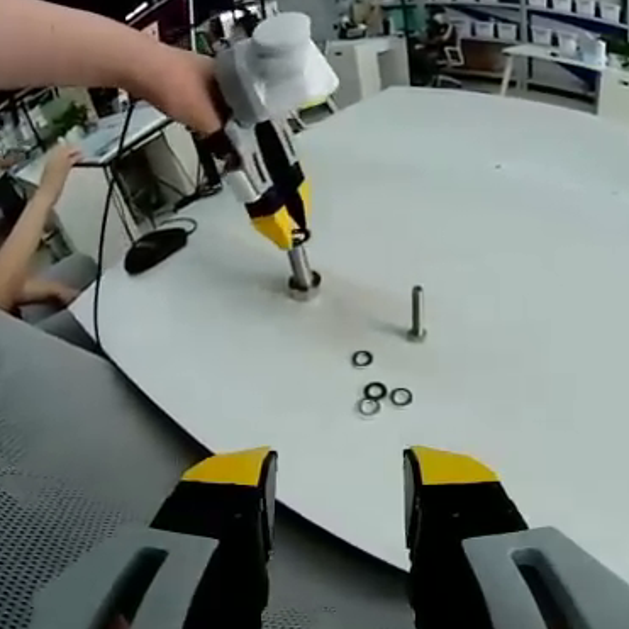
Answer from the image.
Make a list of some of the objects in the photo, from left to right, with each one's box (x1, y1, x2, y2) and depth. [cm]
- black computer mouse: [124, 227, 188, 275]; 49.7 cm
- white storage bin: [473, 20, 495, 41]; 392.9 cm
- white storage bin: [497, 22, 519, 41]; 379.1 cm

